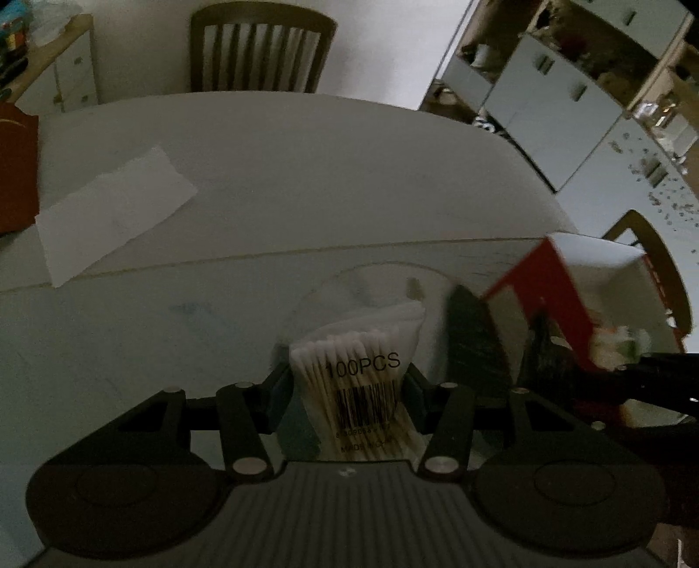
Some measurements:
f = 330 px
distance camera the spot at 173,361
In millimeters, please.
212 mm.
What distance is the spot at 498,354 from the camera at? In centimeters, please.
29.4 cm.
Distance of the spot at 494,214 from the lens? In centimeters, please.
41.2 cm.
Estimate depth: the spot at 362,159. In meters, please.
0.385 m.
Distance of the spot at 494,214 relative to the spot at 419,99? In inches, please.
42.9 in.
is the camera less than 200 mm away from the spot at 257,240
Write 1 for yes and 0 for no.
0
